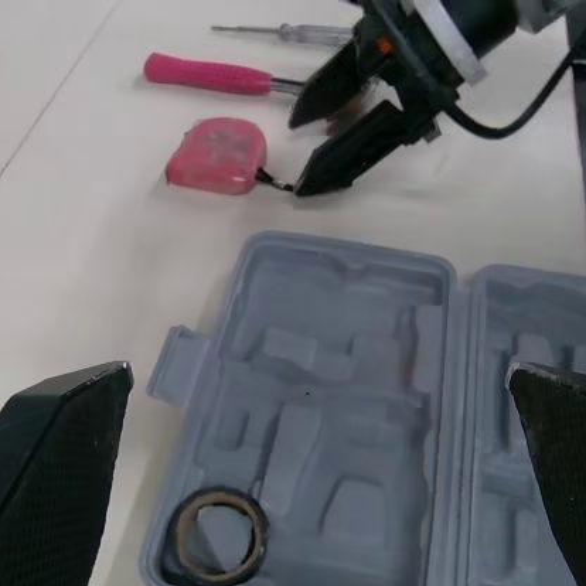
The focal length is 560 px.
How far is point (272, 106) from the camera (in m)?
0.42
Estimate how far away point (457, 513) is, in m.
0.23
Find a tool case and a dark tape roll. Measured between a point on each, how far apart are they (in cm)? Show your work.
Tool case: at (344, 399), depth ≈ 27.4 cm
Dark tape roll: at (203, 579), depth ≈ 22.9 cm
Difference in the image plane ≈ 9.5 cm
Depth difference = 27.4 - 22.9 = 4.5 cm
Total distance = sqrt(difference in the image plane^2 + depth difference^2) = sqrt(9.5^2 + 4.5^2) = 10.5 cm
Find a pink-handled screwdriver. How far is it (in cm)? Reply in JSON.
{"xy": [231, 78], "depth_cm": 41.4}
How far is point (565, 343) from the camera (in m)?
0.28
